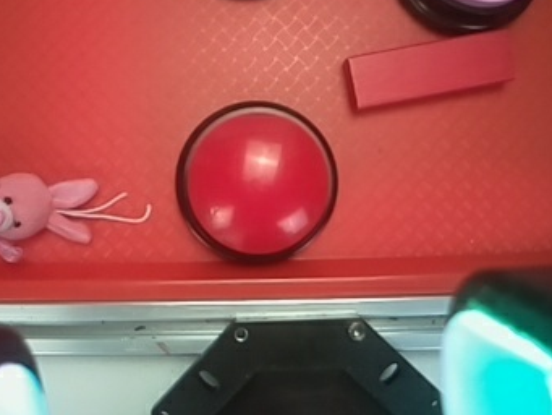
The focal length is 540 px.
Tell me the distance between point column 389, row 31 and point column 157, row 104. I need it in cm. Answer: 13.9
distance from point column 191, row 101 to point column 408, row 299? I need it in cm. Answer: 16.1
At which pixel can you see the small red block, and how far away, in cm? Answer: column 431, row 72, 29.0 cm
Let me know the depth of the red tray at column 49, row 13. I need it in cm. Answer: 29.3
